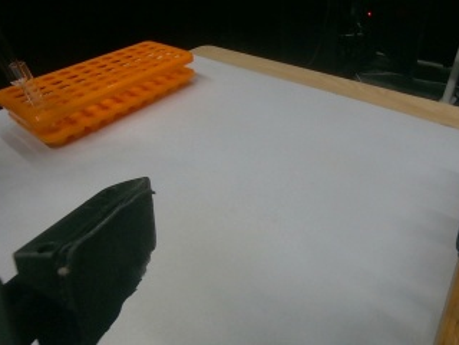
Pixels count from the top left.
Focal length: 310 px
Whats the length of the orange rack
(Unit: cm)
22.9
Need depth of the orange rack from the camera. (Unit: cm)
39.7
